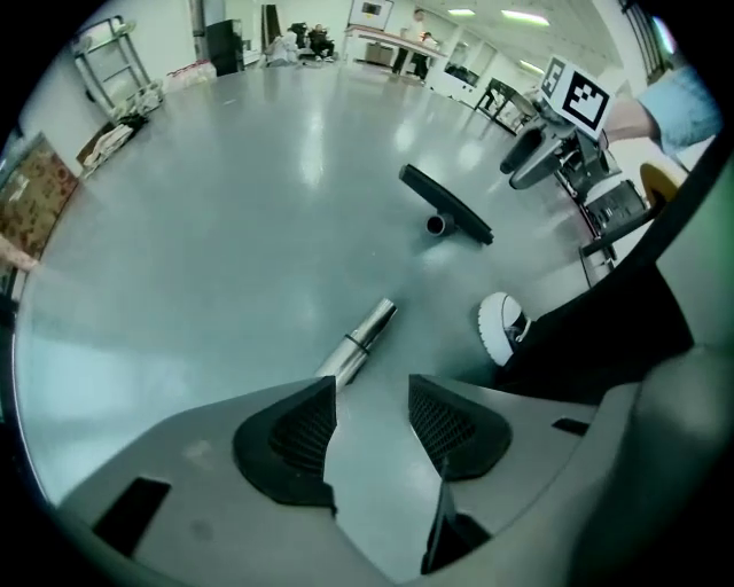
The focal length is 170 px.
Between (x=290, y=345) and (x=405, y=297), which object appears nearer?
(x=290, y=345)

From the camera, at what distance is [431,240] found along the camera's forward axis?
33.9 centimetres

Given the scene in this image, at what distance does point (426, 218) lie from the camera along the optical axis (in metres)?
0.36

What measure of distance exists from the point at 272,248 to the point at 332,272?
0.11m

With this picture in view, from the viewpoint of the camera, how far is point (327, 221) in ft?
0.95

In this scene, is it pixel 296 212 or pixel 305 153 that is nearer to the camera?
pixel 296 212

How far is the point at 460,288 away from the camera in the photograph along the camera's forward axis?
12.64 inches

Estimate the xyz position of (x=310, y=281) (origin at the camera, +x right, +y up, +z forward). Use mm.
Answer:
(-91, 17, 251)

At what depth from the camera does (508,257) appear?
408 mm

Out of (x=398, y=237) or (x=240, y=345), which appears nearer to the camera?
(x=240, y=345)

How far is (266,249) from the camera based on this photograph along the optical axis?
9.76 inches

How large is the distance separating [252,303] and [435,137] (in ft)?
2.84

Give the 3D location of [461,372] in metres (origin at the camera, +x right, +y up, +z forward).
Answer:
(0.158, -0.139, 0.269)

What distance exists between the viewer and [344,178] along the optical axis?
1.103 ft

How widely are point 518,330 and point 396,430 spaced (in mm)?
257

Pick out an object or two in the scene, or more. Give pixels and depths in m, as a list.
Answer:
- silver wand (359, 336): 0.214 m

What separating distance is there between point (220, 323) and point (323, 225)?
0.741 ft

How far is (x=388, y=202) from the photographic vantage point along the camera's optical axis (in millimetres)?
342
